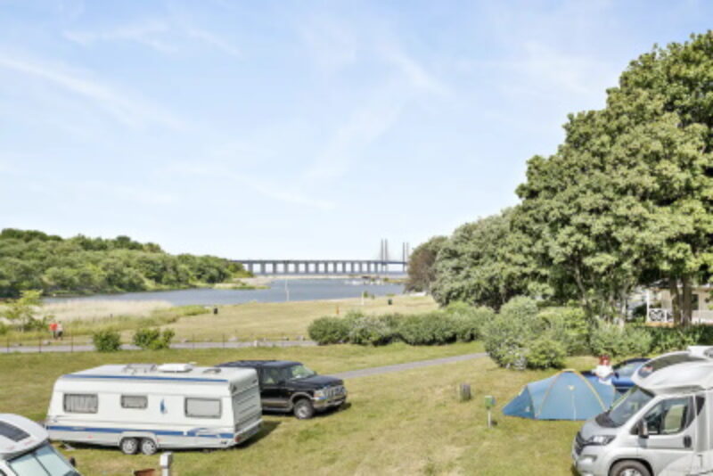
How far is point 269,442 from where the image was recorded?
63.5ft

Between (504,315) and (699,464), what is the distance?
769 inches

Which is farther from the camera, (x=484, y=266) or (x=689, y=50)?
(x=484, y=266)

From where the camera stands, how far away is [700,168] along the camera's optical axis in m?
28.5

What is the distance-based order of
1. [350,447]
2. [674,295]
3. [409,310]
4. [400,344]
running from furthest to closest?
[409,310], [400,344], [674,295], [350,447]

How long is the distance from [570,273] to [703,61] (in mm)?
12755

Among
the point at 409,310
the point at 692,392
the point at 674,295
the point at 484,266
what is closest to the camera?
the point at 692,392

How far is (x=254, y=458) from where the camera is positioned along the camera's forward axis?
17594mm

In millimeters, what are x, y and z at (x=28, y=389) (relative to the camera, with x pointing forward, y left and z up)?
(29172, 16382, -7556)

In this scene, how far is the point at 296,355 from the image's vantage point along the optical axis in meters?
38.8

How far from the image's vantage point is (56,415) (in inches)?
744

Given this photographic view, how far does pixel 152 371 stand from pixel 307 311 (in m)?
60.9

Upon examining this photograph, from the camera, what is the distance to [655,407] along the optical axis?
12320 mm

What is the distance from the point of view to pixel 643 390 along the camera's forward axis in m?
13.0

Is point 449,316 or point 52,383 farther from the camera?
point 449,316

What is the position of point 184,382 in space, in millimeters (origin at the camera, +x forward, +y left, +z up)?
(18000, 5322, -4470)

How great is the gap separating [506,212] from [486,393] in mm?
32630

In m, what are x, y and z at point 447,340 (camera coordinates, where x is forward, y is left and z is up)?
(42.56, -6.67, -7.45)

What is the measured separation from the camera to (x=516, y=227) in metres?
35.9

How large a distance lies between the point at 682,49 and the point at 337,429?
26.9m

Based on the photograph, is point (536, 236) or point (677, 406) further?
point (536, 236)

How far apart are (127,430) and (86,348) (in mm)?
27127

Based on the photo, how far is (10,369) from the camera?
3469 centimetres
